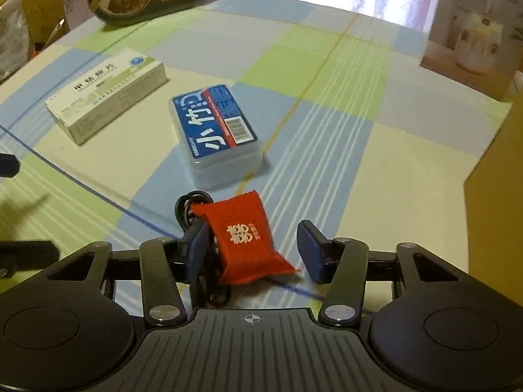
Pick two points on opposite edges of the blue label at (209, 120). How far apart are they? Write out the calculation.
Real size ≈ 4.8 cm
Opposite edges: (182, 129), (241, 110)
Size in pixels = √((241 - 182)² + (129 - 110)²) = 62 px
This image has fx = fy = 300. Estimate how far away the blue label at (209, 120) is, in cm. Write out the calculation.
Depth = focal length · real size / size in pixels = 300 · 4.8 / 62 = 23.2 cm
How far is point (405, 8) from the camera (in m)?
1.051
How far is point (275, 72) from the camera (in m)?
0.323
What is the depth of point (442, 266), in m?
0.070
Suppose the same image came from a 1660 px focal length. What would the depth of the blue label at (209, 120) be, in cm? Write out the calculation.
Depth = focal length · real size / size in pixels = 1660 · 4.8 / 62 = 128.5 cm
